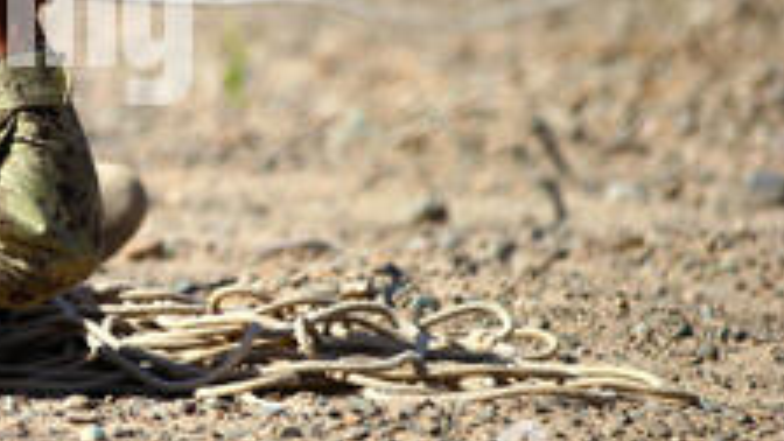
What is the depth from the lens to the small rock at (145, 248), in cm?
1023.4
